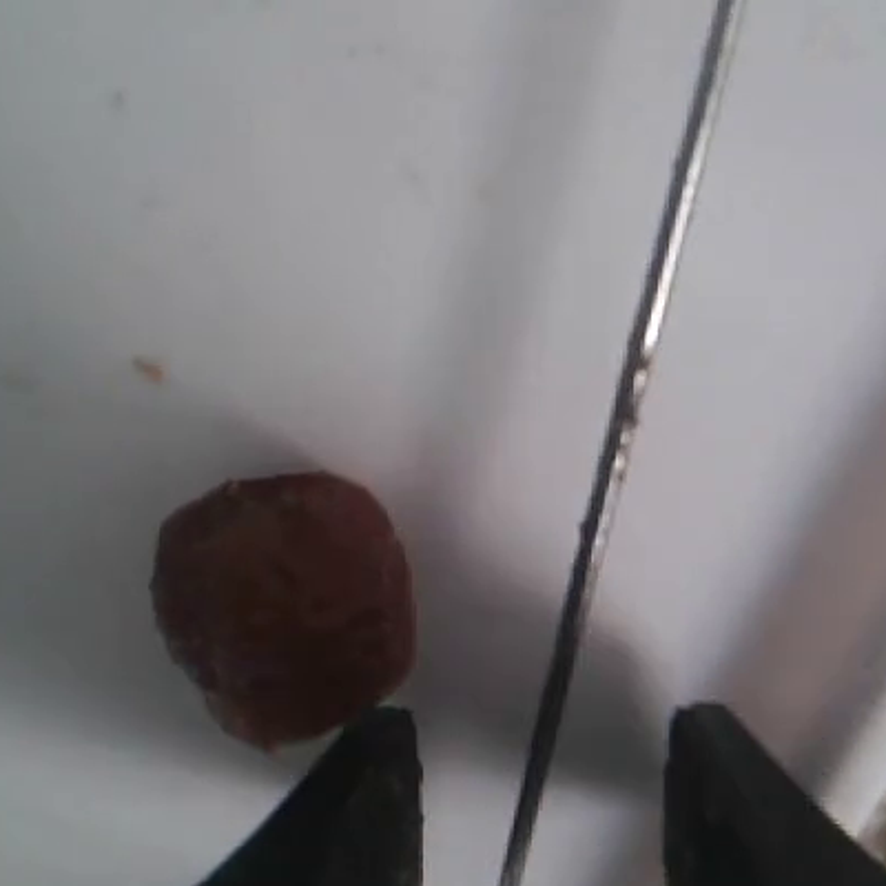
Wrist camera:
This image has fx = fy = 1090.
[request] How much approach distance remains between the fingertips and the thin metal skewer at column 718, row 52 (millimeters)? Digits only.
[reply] 11
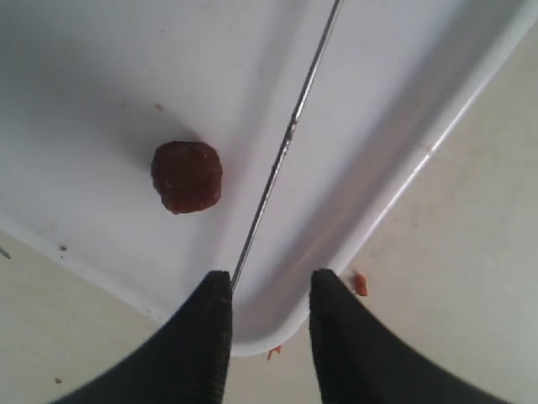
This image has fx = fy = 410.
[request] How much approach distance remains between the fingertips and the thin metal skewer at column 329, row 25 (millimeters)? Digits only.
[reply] 50
